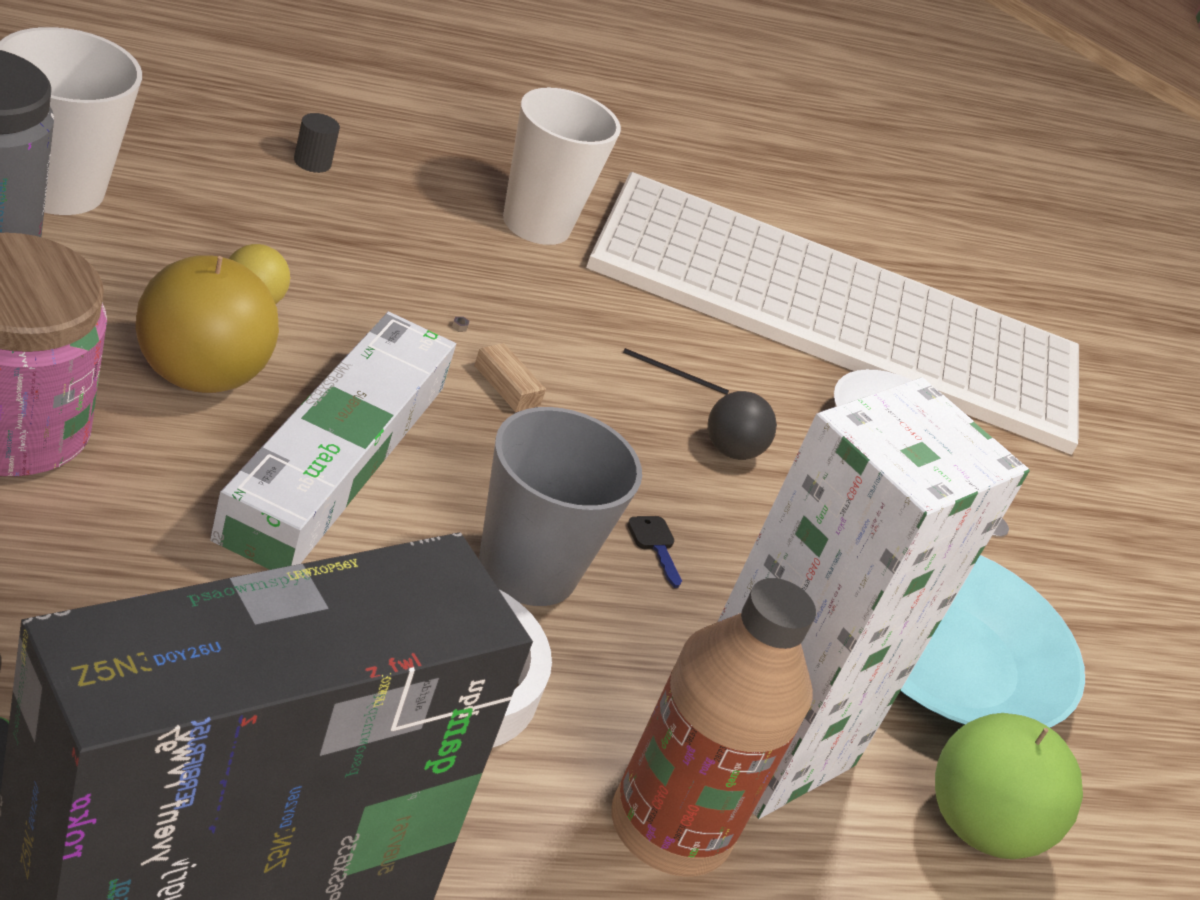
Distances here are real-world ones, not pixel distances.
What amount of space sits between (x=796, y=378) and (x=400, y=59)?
1.386 feet

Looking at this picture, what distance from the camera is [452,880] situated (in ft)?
2.589

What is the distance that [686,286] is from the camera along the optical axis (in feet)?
3.929

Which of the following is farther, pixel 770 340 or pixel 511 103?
pixel 511 103

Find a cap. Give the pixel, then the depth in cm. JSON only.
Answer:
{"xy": [316, 142], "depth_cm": 118.2}

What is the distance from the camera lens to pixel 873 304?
4.106 feet

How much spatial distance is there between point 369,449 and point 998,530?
0.416 meters

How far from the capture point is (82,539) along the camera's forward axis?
88.1 centimetres

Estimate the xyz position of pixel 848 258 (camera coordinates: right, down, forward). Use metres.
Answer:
(0.183, -0.141, 1.285)

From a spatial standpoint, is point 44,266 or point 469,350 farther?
point 469,350

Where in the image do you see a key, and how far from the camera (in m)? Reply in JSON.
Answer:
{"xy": [656, 540], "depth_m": 1.003}

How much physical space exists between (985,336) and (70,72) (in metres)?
0.651

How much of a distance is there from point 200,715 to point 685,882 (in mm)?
340

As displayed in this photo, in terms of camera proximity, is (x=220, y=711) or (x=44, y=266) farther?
(x=44, y=266)

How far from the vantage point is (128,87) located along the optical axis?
107.2 centimetres

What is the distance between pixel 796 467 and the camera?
31.10 inches

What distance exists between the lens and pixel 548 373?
3.610 feet

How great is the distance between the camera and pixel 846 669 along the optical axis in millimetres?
805

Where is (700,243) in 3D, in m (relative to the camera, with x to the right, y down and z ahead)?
(0.071, -0.147, 1.240)
